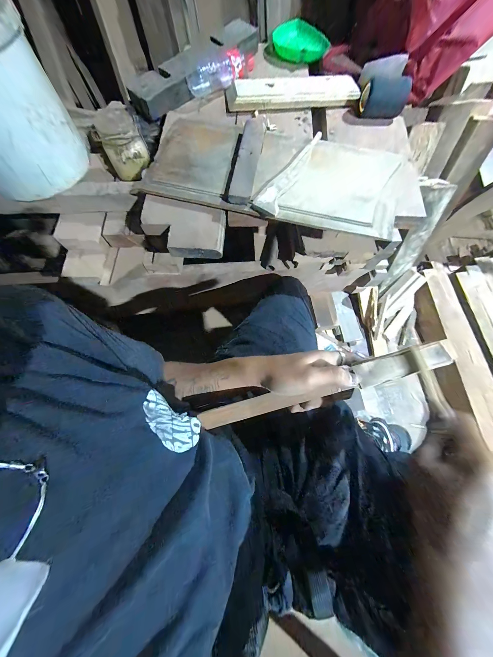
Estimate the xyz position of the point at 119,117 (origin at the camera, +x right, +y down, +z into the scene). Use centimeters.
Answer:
(-33.0, -54.9, 55.0)

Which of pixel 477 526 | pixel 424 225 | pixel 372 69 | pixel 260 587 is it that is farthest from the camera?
pixel 424 225

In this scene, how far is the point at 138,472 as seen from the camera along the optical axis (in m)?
0.19

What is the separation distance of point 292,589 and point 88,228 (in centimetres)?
86.5

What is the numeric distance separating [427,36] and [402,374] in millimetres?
882

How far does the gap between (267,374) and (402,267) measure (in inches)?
41.26

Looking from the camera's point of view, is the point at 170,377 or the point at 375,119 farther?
the point at 375,119

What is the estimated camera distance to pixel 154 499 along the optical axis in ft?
0.62

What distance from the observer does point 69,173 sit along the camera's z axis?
0.54 m

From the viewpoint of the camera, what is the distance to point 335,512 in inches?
10.74

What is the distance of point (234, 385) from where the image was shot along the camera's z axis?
31.4cm

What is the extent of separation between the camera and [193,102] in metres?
0.62

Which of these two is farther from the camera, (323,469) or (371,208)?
(371,208)

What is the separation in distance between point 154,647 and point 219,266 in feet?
2.26

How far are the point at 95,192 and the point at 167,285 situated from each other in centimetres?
29.6

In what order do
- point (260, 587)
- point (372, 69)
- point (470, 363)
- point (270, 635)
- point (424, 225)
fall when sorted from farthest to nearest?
point (470, 363) > point (424, 225) > point (372, 69) > point (270, 635) > point (260, 587)

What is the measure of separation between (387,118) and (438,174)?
388mm

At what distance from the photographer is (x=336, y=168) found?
0.49 m

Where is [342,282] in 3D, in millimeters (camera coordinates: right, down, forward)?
(364, -175, 802)

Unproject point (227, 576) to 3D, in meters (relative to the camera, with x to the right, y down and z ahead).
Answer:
(-0.018, 0.241, 0.205)

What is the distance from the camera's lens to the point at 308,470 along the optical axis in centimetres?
30.2

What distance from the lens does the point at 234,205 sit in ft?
1.54
